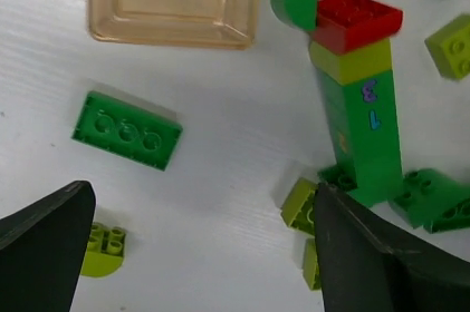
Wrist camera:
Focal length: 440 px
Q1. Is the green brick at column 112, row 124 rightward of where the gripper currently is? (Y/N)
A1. N

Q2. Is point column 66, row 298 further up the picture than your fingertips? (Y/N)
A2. N

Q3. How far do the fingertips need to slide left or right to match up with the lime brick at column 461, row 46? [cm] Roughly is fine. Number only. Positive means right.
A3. +17

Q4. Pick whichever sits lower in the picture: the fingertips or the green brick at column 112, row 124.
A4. the fingertips

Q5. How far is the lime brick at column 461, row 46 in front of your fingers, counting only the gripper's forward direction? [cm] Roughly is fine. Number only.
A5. 15

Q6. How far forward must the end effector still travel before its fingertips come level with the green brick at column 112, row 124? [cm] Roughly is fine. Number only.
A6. 10

